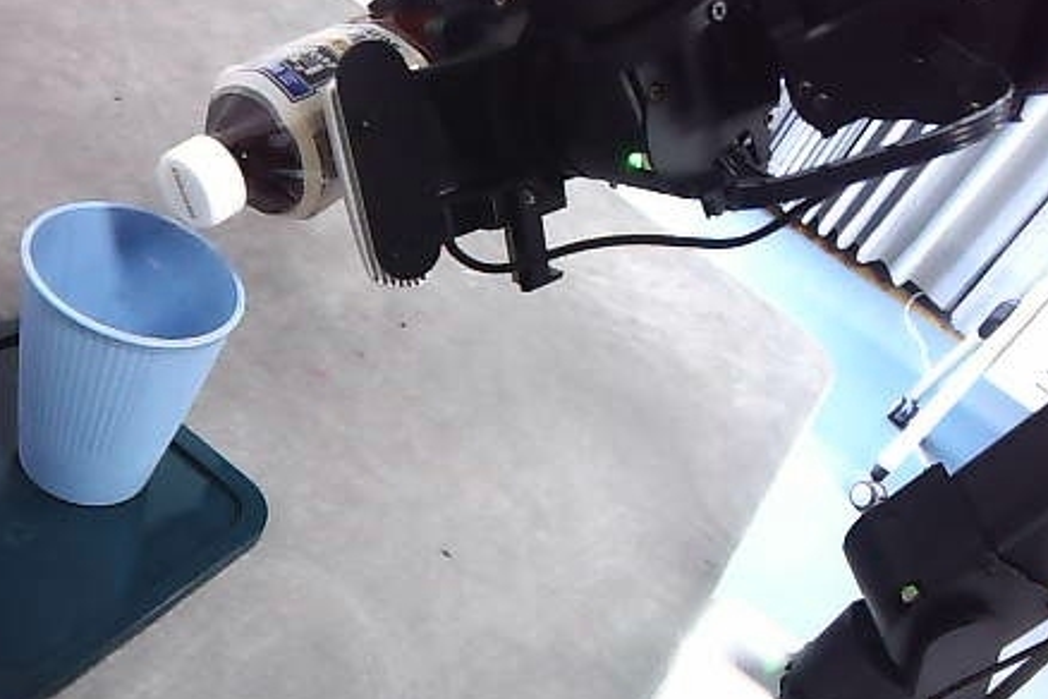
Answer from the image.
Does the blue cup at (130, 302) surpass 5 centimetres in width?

Yes

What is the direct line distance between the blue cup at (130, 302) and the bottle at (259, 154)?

It's about 9.2 centimetres.

